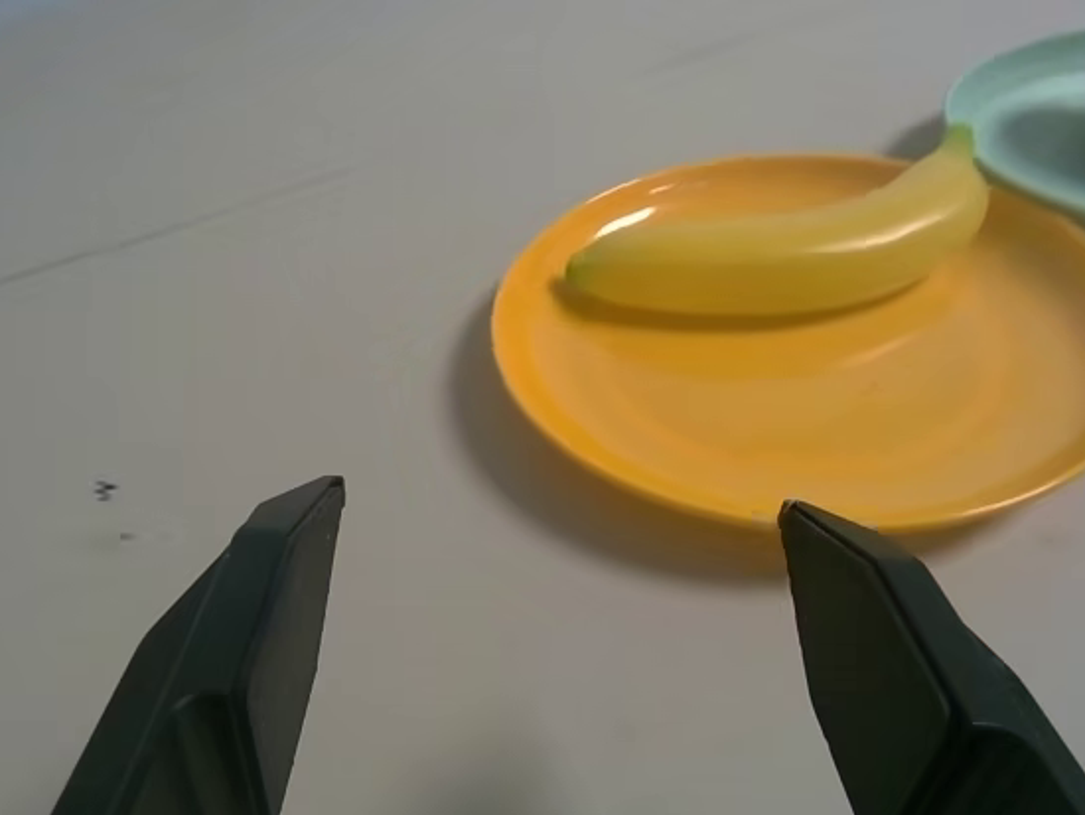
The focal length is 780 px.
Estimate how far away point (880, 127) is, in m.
0.329
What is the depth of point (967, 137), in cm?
27.7
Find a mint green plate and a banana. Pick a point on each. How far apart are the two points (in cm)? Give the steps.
Mint green plate: pixel (1026, 103), depth ~ 31.4 cm
Banana: pixel (851, 251), depth ~ 24.2 cm
Offset across the image ~ 13.3 cm
Depth offset = 31.4 - 24.2 = 7.2 cm
Distance = sqrt(offset across the image**2 + depth offset**2) = sqrt(13.3**2 + 7.2**2) = 15.1 cm
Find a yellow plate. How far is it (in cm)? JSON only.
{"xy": [922, 409], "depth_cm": 21.9}
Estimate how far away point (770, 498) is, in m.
0.205
